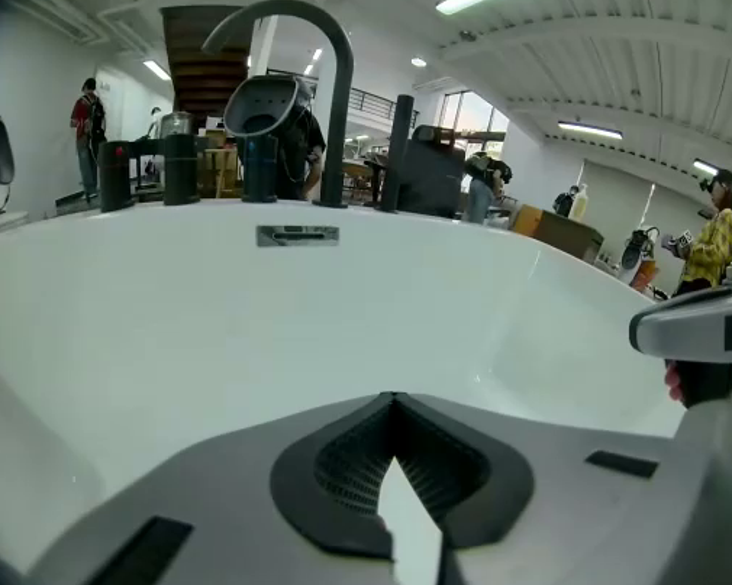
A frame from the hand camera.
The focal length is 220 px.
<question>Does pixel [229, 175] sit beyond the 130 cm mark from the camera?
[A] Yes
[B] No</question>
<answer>A</answer>
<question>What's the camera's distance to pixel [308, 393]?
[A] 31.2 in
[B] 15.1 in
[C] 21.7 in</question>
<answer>B</answer>
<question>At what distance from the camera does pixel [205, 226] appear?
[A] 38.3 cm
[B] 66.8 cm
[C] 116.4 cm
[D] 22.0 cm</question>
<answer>D</answer>
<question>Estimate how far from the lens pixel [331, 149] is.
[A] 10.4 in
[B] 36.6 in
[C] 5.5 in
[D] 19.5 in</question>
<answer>A</answer>
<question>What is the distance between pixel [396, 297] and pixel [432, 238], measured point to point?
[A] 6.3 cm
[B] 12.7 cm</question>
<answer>B</answer>
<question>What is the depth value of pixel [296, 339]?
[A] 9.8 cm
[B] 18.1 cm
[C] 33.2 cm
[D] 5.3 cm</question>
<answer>C</answer>
